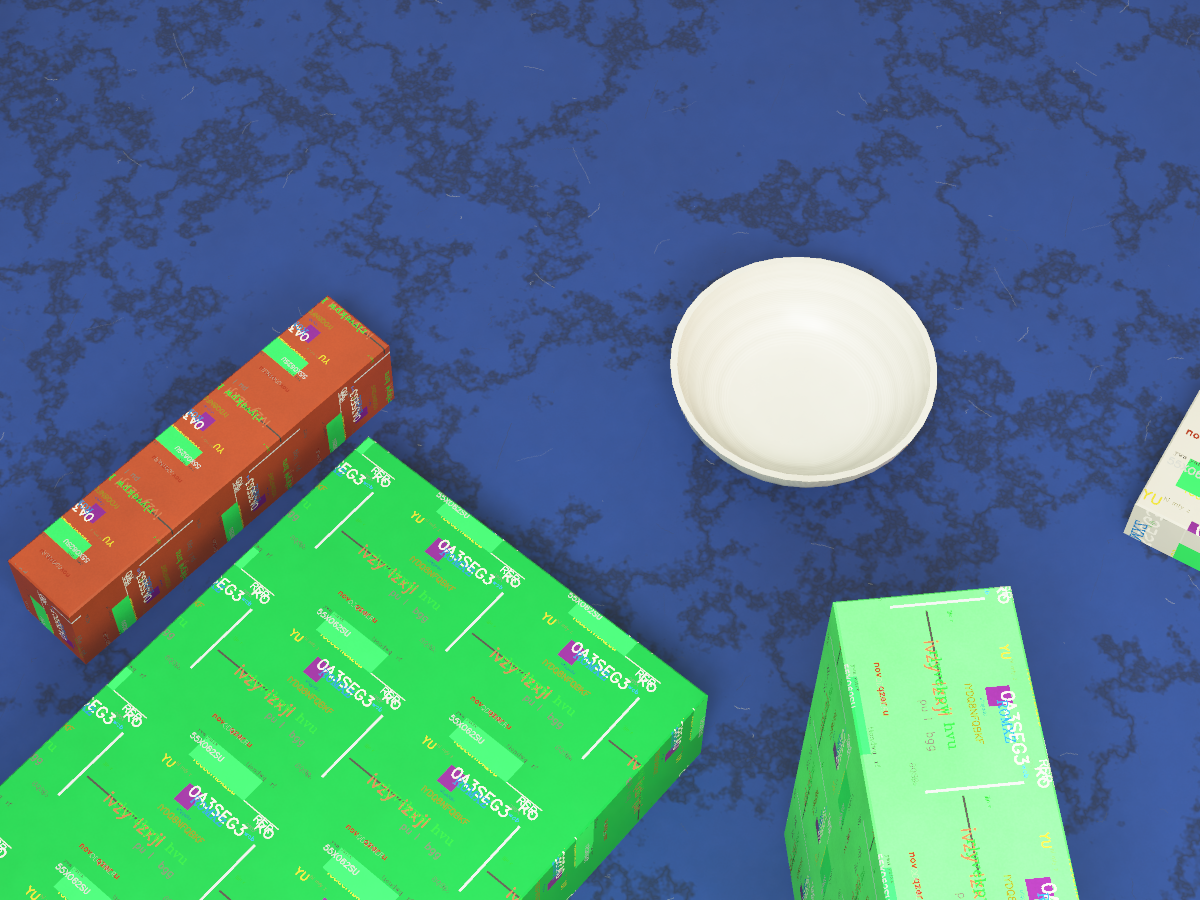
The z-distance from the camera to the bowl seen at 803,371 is 1.133 m.
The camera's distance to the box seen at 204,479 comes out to 1.052 m.
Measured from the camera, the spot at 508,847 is 0.957 m away.
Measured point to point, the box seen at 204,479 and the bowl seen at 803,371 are 0.274 m apart.
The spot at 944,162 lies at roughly 1.200 m from the camera.
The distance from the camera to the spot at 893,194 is 1.190 m.
